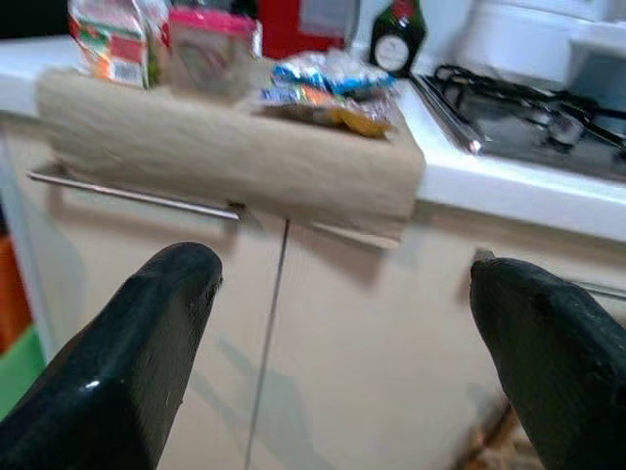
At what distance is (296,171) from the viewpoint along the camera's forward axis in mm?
343

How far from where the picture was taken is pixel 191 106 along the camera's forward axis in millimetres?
342

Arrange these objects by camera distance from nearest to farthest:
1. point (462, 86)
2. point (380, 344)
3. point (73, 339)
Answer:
point (73, 339) < point (380, 344) < point (462, 86)

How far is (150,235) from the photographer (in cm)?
42.7

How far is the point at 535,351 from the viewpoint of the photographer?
75 mm

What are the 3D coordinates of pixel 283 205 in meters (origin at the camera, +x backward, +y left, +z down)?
(-0.363, 0.027, -0.023)

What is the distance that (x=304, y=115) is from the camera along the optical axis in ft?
1.106

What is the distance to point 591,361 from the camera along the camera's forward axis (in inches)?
2.42

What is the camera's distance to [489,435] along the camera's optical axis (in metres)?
0.511

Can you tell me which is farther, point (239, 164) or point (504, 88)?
point (504, 88)

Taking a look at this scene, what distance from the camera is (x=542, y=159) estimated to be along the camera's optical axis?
36.7 cm

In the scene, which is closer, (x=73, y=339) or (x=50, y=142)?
(x=73, y=339)

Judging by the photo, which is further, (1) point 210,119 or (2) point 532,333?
(1) point 210,119

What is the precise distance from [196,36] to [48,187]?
223 mm

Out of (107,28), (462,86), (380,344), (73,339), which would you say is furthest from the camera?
(462,86)

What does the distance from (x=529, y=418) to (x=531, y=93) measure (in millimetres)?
605

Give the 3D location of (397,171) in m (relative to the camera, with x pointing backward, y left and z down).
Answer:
(-0.330, -0.070, -0.048)

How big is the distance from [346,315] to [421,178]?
0.627ft

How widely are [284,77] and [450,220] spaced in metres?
0.197

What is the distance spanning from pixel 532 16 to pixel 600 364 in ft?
2.166

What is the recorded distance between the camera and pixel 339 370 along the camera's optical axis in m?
0.494

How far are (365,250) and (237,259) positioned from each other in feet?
0.453

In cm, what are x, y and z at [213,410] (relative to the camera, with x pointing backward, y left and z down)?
(-57.4, 14.5, 26.3)
